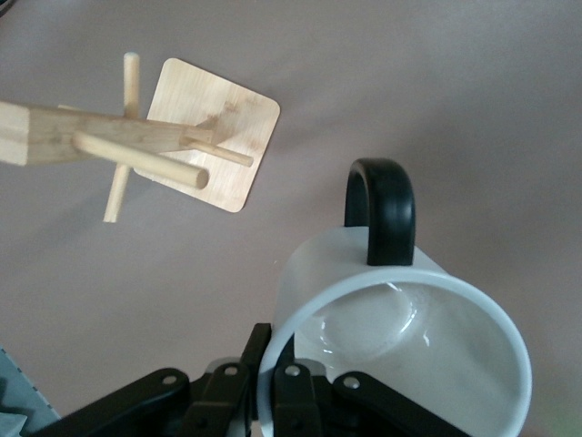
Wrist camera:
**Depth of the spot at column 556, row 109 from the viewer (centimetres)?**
about 46.2 cm

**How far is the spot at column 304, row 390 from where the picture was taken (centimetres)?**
about 10.8 cm

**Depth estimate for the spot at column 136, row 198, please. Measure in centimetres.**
about 49.9 cm

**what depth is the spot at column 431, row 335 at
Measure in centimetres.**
about 17.6 cm

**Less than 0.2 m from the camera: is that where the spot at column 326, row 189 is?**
no

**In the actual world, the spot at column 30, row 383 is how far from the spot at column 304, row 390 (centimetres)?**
about 66.3 cm

